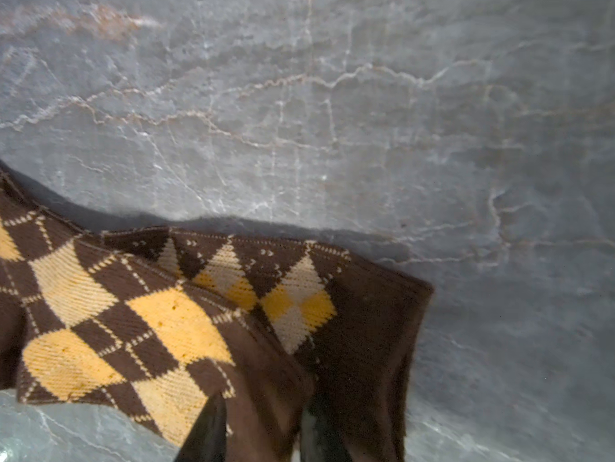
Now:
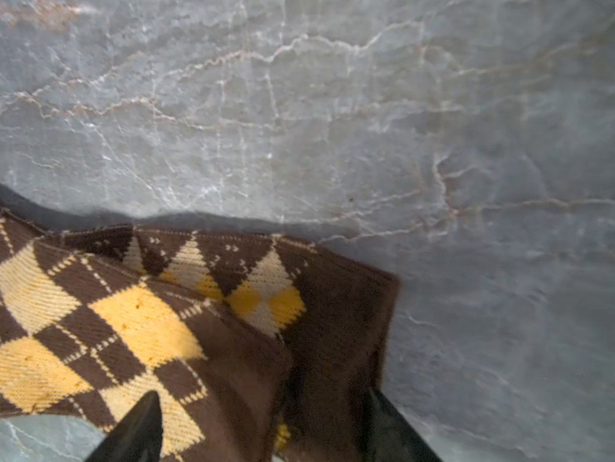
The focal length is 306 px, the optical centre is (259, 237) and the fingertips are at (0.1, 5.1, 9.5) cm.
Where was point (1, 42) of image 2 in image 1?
[57, 47]
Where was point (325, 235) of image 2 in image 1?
[374, 257]
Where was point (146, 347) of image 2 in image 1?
[180, 344]
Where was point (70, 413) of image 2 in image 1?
[102, 403]
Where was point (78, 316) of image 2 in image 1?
[115, 312]
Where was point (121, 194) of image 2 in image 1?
[169, 203]
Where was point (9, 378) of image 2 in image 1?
[46, 367]
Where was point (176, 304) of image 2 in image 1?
[209, 309]
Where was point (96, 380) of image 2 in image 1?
[130, 372]
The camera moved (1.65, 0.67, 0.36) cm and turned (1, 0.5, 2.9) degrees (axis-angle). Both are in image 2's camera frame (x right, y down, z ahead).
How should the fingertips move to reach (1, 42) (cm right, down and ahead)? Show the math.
Same point in image 1: (57, 47)
Lens distortion: small
Corrected for the turn = (57, 47) rotated by (-1, -0.5, -2.9) degrees = (46, 64)
Shift in x = 46 - 1 = 45 px
Pixels from centre = 46 - 259 = -213 px
Depth = (focal length × move right - pixels from centre × move ahead) / shift = (306 × 1.65 - (-213) × 0.36) / 45 = (504.9 - (-76.68)) / 45 = 581.58 / 45 = 12.9 cm
Right of the camera ≈ -10.9 cm
Down from the camera ≈ -7.6 cm
Offset = (right, down, depth) - fingertips = (-10.9, -7.6, 12.9) - (0.1, 5.1, 9.5) = (-11.0, -12.7, 3.4) cm
Between the fingers? no
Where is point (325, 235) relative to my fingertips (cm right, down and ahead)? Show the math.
Same point in image 1: (374, 257)
Lens distortion: small
Corrected for the turn = (374, 257) rotated by (-1, -0.5, -2.9) degrees = (372, 257)
Shift in x = 372 - 325 = 47 px
Pixels from centre = 372 - 259 = 113 px
Depth = (focal length × move right - pixels from centre × move ahead) / shift = (306 × 1.65 - 113 × 0.36) / 47 = (504.9 - 40.68) / 47 = 464.22 / 47 = 9.9 cm
Right of the camera = (x - centre x) × depth / focal length = (325 - 259) × 9.9 / 306 = 2.1 cm
Down from the camera = (y - centre y) × depth / focal length = (235 - 237) × 9.9 / 306 = -0.1 cm
Offset = (right, down, depth) - fingertips = (2.1, -0.1, 9.9) - (0.1, 5.1, 9.5) = (2.0, -5.2, 0.4) cm
Between the fingers? no
